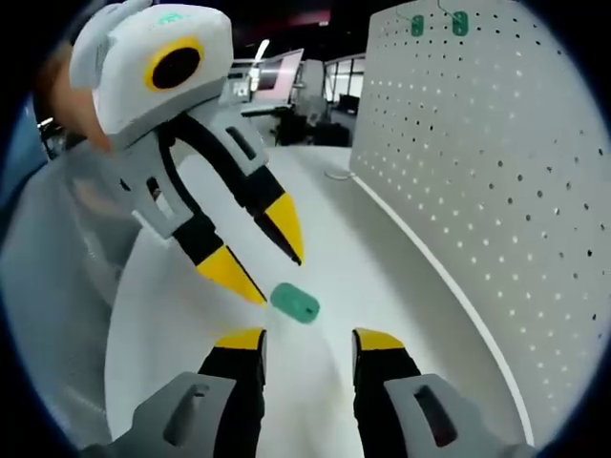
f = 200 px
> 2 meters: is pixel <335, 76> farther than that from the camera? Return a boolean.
True
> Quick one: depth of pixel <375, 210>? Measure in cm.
Approximately 31.2 centimeters
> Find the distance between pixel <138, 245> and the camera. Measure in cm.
Approximately 20.1 centimeters
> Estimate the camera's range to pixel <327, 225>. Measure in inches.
Approximately 10.6 inches
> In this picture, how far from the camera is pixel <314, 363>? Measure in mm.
Approximately 133 millimeters
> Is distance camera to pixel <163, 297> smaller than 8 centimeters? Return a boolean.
False
